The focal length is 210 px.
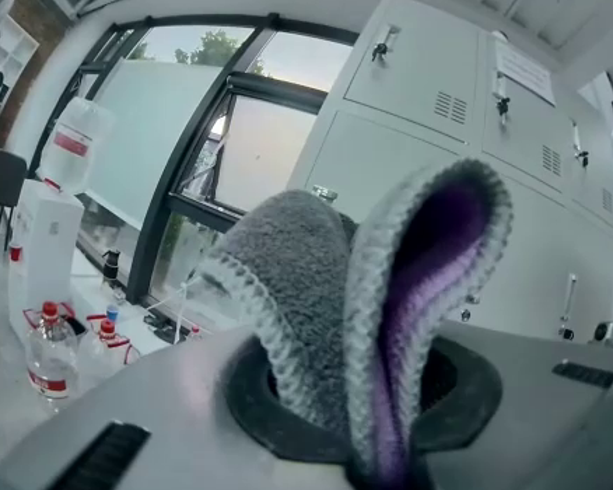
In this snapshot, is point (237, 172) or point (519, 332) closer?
point (519, 332)

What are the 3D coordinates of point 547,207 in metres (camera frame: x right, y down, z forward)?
(0.496, -0.053, 0.261)

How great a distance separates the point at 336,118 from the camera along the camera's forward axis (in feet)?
1.073

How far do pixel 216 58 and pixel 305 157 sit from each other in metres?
1.722

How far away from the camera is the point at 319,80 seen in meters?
1.154

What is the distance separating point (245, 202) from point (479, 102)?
1.358m

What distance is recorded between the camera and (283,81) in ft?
3.459

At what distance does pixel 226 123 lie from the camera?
129.1cm

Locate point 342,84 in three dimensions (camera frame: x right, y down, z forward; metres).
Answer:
(0.056, -0.303, 0.326)

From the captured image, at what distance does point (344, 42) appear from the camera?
1102mm

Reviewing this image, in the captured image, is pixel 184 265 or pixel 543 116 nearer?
pixel 543 116

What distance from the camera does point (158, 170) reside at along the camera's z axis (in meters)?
1.255

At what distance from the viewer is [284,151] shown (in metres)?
1.228

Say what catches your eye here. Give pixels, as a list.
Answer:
- cloth (322, 297)

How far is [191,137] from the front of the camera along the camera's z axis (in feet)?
3.710

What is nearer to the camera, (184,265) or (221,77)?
(221,77)

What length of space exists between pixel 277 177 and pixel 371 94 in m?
1.018

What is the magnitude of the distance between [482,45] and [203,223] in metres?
1.372
